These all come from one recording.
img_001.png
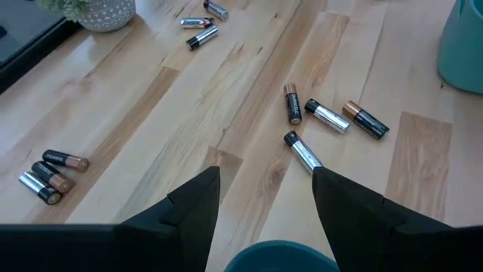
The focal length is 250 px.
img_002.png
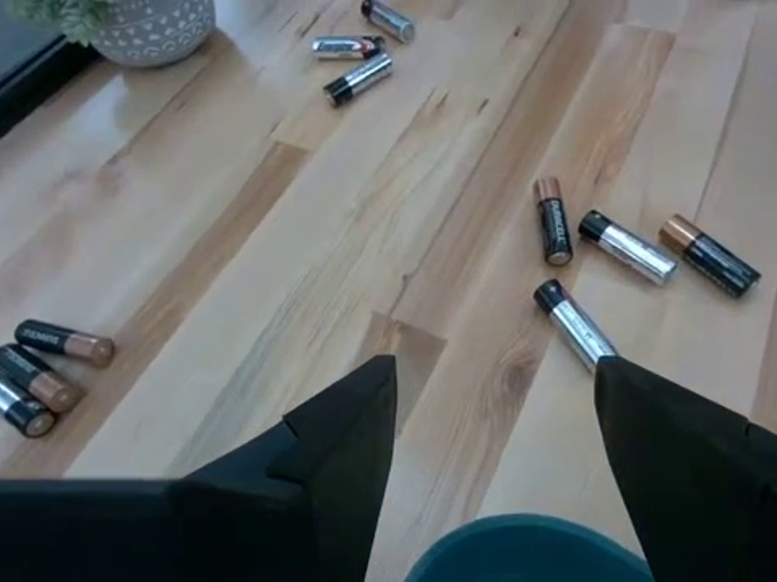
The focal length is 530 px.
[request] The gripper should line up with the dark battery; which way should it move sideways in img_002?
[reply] Right.
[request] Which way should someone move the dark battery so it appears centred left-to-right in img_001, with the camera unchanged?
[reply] Left.
